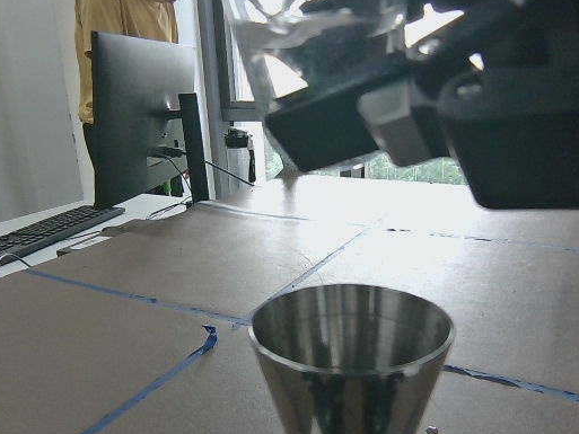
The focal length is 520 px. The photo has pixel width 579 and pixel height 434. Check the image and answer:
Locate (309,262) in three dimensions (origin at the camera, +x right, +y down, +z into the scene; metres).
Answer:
(0.030, 0.067, 0.777)

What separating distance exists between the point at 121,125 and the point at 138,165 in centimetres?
11.0

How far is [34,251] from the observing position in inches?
47.37

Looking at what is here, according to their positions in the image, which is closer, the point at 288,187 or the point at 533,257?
the point at 533,257

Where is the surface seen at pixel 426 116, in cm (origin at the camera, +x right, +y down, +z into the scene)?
(3.3, -2.4, 12.8)

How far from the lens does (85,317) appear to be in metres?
0.628

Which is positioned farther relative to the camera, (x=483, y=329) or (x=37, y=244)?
(x=37, y=244)

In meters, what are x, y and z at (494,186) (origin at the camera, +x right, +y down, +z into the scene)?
(0.049, -0.007, 0.124)

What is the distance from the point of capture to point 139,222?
45.26 inches

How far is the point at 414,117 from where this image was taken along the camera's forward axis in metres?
0.129

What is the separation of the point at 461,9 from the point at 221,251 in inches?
28.73

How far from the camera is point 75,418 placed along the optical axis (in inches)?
17.34

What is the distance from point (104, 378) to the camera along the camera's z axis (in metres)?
0.498

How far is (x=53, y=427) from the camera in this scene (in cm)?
42.9

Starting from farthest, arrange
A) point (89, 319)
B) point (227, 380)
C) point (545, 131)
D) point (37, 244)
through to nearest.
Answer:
point (37, 244), point (89, 319), point (227, 380), point (545, 131)

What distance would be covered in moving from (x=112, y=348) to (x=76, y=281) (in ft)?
0.737

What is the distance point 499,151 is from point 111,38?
955mm

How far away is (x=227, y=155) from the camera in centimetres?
140.3

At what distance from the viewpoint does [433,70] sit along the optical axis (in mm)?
126

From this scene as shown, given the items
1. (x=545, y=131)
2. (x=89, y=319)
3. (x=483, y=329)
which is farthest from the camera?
(x=89, y=319)

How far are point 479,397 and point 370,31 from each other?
0.383 meters

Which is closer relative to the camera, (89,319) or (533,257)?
(89,319)

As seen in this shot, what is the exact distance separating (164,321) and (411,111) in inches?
20.89
